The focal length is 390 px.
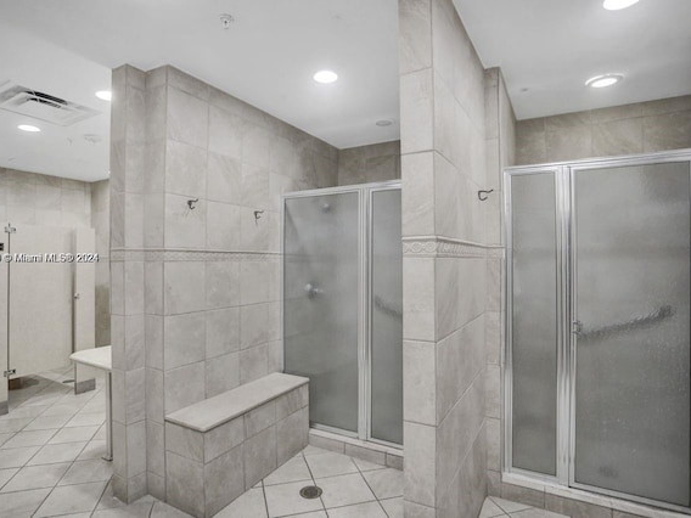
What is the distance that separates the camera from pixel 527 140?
3.10 meters

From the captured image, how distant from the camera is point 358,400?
2.78m

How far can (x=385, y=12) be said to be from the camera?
178 cm

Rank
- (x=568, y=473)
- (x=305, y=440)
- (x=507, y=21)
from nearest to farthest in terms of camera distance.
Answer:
(x=507, y=21), (x=568, y=473), (x=305, y=440)

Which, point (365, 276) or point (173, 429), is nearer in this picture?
point (173, 429)

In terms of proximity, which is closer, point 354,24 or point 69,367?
point 354,24

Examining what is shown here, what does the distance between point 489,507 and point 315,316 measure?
5.22 feet

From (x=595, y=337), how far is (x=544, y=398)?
0.44 m

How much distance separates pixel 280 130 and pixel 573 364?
2566mm

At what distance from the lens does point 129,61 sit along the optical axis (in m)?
2.17

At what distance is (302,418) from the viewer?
2.81 m

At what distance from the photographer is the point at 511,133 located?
111 inches

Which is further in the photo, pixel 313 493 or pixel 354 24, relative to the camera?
pixel 313 493

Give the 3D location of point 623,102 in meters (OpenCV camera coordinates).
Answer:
(1.96, -1.10, 2.81)

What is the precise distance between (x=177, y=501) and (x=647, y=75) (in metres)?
3.67

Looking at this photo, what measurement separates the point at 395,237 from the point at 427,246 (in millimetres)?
1121

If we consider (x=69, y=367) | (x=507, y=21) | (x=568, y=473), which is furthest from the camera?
(x=69, y=367)

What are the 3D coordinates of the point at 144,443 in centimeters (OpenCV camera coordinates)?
(-118, 107, 226)

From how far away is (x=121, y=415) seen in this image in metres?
2.20

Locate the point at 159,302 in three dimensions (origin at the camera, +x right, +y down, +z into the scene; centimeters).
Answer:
(-105, 24, 219)

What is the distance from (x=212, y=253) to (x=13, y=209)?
380cm

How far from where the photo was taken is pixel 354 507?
85.6 inches

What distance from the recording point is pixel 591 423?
7.12ft
